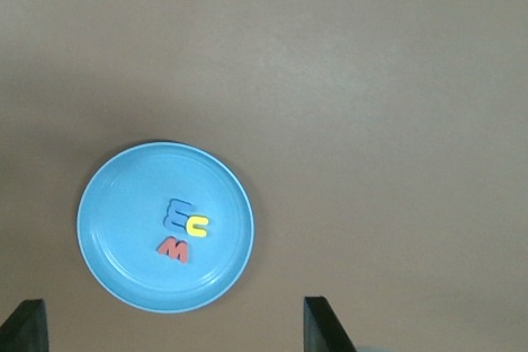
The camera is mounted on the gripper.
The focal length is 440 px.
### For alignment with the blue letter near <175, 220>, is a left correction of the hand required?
Yes.

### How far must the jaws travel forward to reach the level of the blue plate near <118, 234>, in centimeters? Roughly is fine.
33 centimetres.

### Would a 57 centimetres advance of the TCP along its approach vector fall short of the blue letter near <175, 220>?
No.

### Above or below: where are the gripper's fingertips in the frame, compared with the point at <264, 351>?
Above.

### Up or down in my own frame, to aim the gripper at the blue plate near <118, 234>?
Down.

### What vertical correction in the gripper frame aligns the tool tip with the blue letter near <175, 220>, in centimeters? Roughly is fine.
Down by 7 centimetres.

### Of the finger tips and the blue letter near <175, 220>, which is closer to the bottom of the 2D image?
The finger tips.

